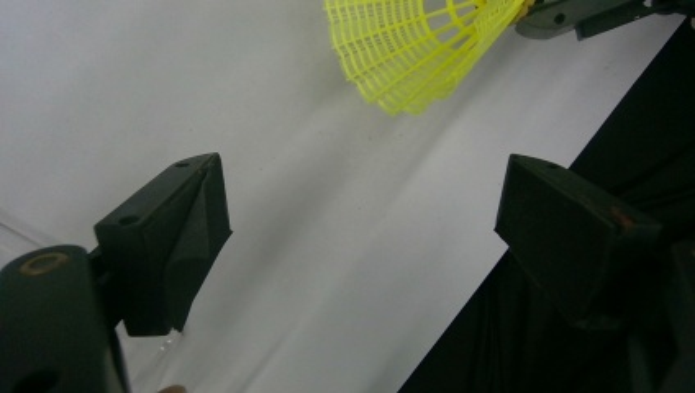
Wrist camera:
Relative to pixel 656,328, how far back does pixel 190,33 sit?
[1] 269 millimeters
[2] 82 millimeters
[3] 149 millimeters
[4] 46 millimeters
[2] 82 millimeters
camera to pixel 358,323 distance pls
[1] 183 millimeters
[2] 64 millimeters
[3] 108 millimeters
[4] 312 millimeters
[1] 183 millimeters
Is pixel 540,239 nearer the camera than pixel 425,344 is?
[1] Yes
[2] No
[1] Yes
is pixel 446,153 closer than 110 millimeters to the camera
[1] Yes
[2] No
[2] No
Report the point-to-point distance between pixel 425,344 and pixel 540,239.
[1] 229 millimeters
[2] 130 millimeters
[2] 130 millimeters
90 millimeters: is pixel 420,153 farther than that from the camera?
[1] Yes
[2] No
[1] Yes
What's the length of the vector from pixel 420,153 to pixel 358,323?
[1] 207 millimeters
[2] 138 millimeters
[3] 62 millimeters
[4] 92 millimeters
[4] 92 millimeters
